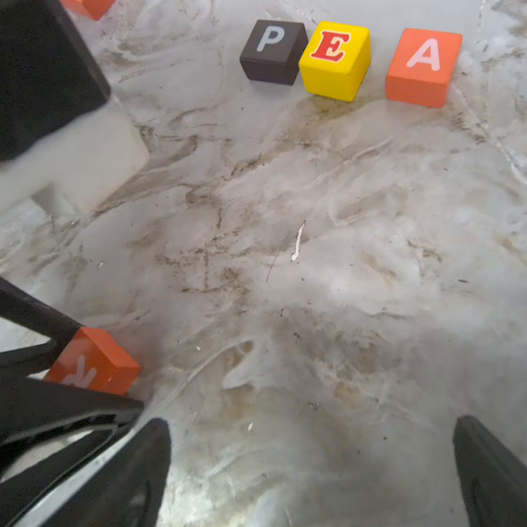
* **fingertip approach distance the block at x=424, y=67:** 11 cm
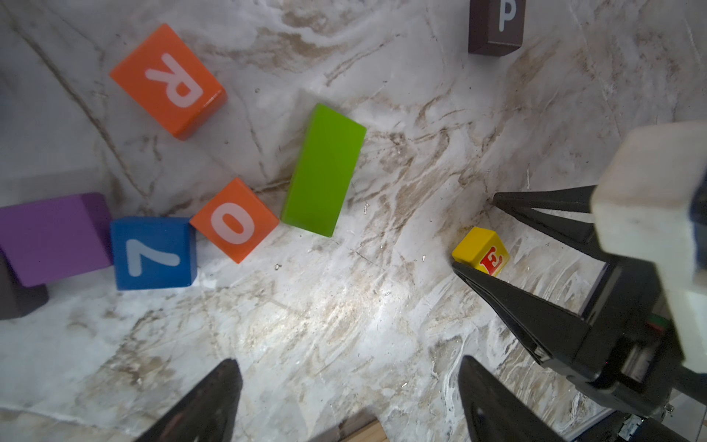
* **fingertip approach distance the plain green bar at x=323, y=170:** 7 cm
